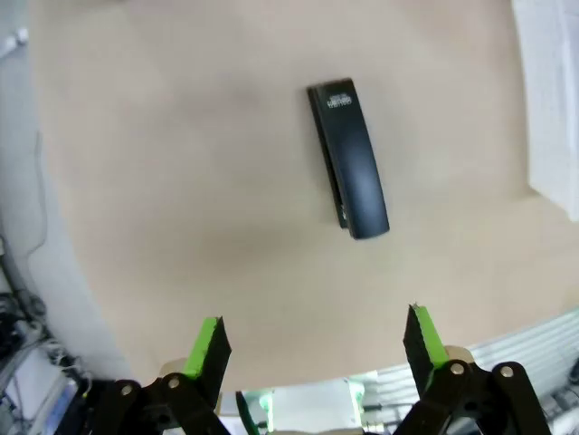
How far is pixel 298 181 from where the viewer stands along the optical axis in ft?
0.892

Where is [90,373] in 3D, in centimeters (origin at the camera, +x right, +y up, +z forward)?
(-99.0, -75.0, 130.2)

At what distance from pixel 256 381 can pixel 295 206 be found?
221 mm

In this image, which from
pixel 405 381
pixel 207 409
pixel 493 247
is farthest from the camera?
pixel 405 381

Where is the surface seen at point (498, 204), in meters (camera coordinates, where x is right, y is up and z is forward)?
(0.210, 0.018, 0.284)

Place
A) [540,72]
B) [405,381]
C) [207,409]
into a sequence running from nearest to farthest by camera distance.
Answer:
[207,409] → [540,72] → [405,381]

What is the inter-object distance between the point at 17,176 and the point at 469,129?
4.578 ft

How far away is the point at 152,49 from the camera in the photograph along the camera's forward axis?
22.8cm

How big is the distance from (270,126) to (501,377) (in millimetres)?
231

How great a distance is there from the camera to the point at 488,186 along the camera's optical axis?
0.277 m

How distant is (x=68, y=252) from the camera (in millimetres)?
1057

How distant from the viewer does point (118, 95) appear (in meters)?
0.240

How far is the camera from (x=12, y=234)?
1.027m

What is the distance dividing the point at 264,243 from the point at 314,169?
7.9cm

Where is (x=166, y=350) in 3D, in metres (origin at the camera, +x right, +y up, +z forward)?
(-0.143, -0.147, 0.340)

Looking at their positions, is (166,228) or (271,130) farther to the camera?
(166,228)

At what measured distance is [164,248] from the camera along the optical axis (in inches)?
11.51

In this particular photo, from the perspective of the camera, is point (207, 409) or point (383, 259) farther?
point (383, 259)

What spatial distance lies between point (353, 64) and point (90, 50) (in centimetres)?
22.8

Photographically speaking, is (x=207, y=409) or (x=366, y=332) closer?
(x=207, y=409)

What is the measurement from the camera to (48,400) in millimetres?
1206

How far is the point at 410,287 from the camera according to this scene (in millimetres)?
313

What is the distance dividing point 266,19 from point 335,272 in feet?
0.752
